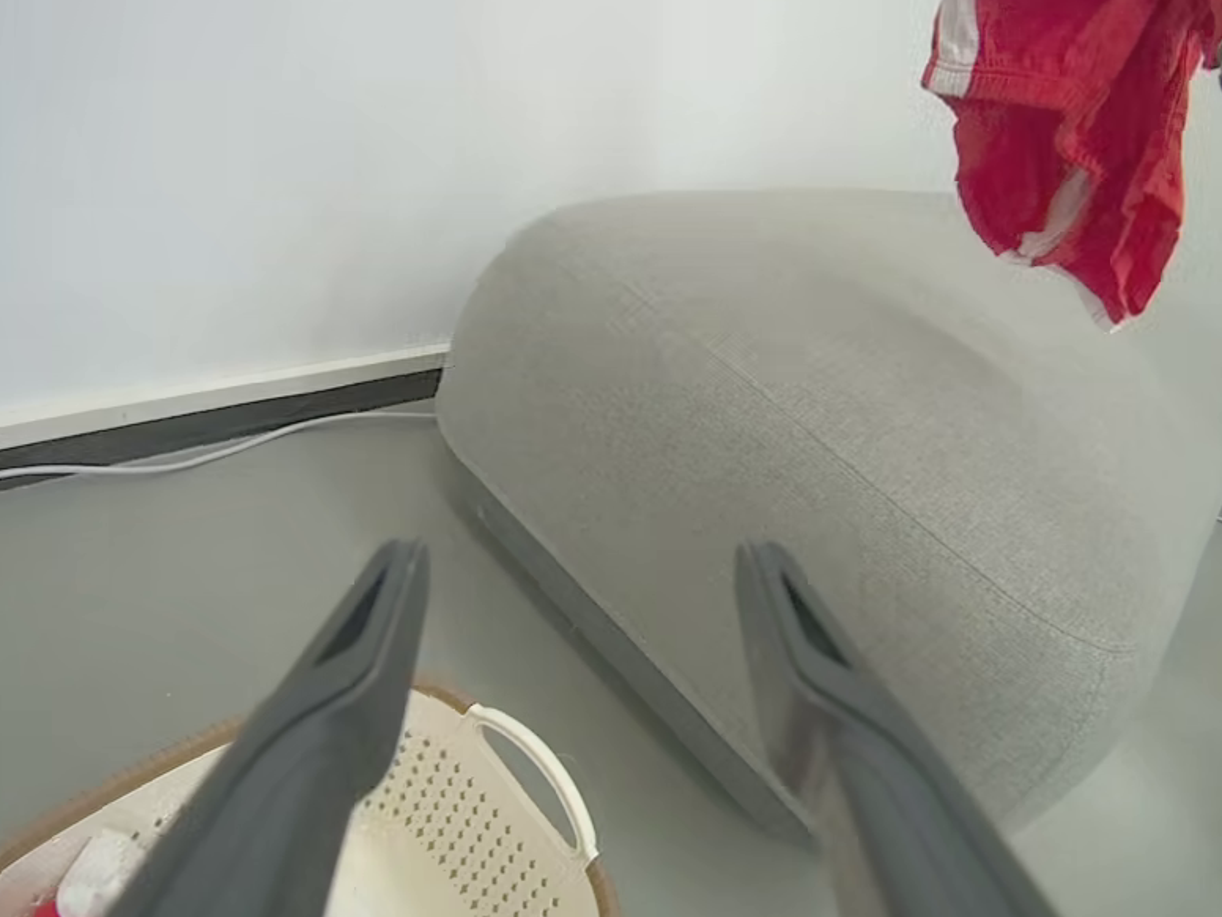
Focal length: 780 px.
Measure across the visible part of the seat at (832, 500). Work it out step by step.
Physical size ≈ 50.2 cm
Endpoints: (457, 332), (1166, 650)
Size in the image = √((1166 - 457)² + (650 - 332)²) = 777 px
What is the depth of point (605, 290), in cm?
51.5
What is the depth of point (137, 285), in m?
0.53
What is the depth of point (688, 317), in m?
0.50
